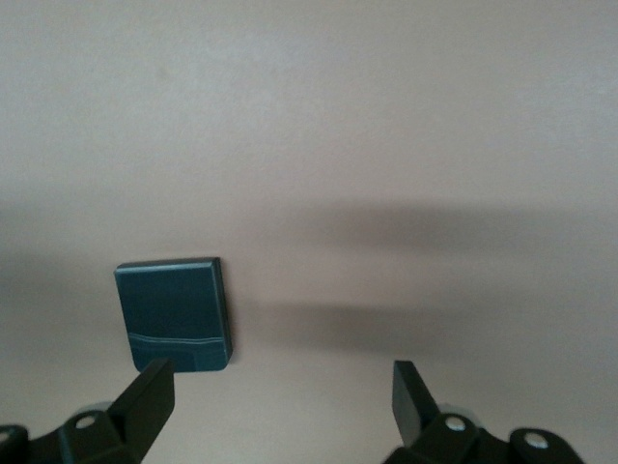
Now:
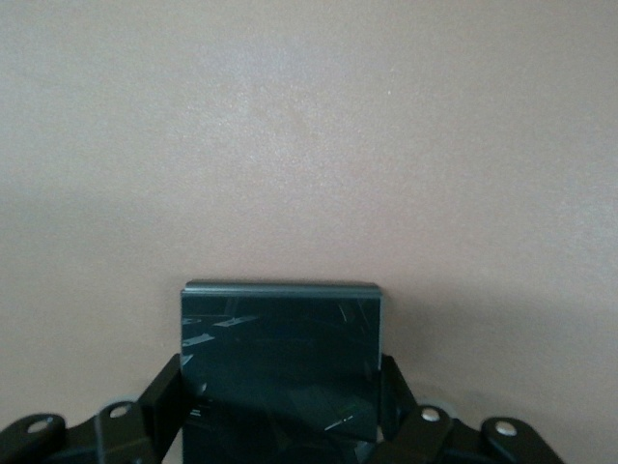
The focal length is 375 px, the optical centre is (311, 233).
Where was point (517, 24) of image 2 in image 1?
[251, 89]
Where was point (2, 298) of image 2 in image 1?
[10, 295]
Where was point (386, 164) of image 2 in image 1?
[197, 185]
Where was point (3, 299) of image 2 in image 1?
[10, 296]
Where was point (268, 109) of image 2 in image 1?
[124, 164]
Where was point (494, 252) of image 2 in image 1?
[266, 223]
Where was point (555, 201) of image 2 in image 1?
[293, 189]
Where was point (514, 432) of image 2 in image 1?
on the gripper
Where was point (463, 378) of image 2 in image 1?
[265, 293]
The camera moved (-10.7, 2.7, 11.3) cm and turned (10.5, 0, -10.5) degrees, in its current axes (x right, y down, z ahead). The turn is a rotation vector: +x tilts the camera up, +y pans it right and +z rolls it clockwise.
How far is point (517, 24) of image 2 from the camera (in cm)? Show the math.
Same point in image 1: (251, 89)
Lens distortion: small
Without the rotation = (251, 89) rotated by (-10.5, 0, 10.5) degrees = (274, 155)
Disparity in x = 274 - 517 = -243 px
Pixels from centre = 274 - 311 = -37 px
Depth = (focal length · move right - pixels from centre · move ahead) / disparity = (375 · (-10.7) - (-37) · 11.3) / (-243) = (-4012.5 - (-418.1)) / (-243) = -3594.4 / (-243) = 14.8 cm
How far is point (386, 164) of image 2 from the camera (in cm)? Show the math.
Same point in image 1: (197, 185)
Lens distortion: small
Without the rotation = (197, 185) rotated by (-10.5, 0, 10.5) degrees = (203, 234)
Disparity in x = 203 - 386 = -183 px
Pixels from centre = 203 - 311 = -108 px
Depth = (focal length · move right - pixels from centre · move ahead) / disparity = (375 · (-10.7) - (-108) · 11.3) / (-183) = (-4012.5 - (-1220.4)) / (-183) = -2792.1 / (-183) = 15.3 cm
